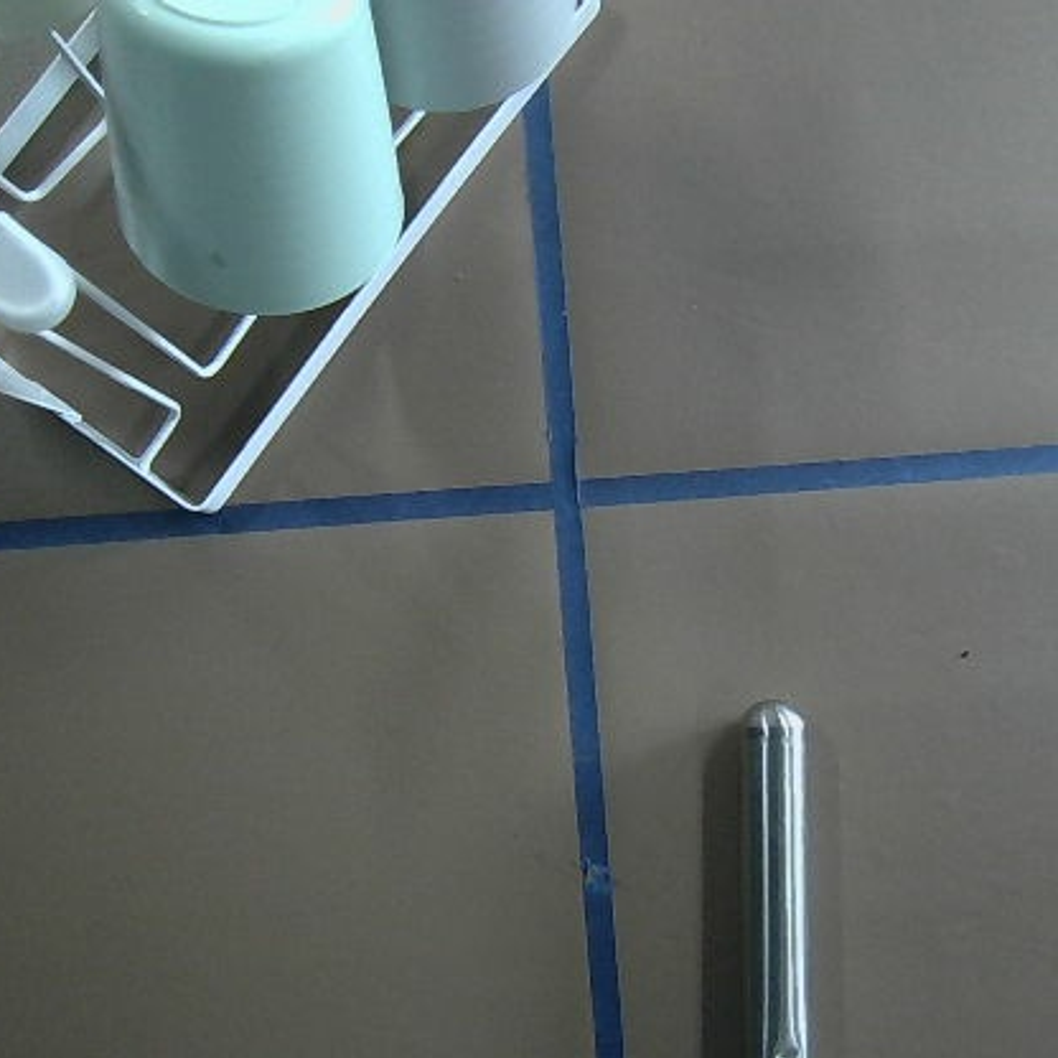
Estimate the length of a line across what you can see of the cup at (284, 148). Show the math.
True span ≈ 6.8 cm
Edge pixels: (112, 165), (391, 138)
Apparent span = √((391 − 112)² + (165 − 138)²) = 280 px
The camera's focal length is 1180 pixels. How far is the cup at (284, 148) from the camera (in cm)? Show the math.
Distance = focal length × true span ÷ apparent span = 1180 × 6.8 ÷ 280 = 28.7 cm
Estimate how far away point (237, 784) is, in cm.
40.7
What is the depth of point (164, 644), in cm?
40.6
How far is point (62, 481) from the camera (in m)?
0.403
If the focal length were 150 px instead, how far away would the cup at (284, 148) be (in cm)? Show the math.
Distance = focal length × true span ÷ apparent span = 150 × 6.8 ÷ 280 = 3.6 cm
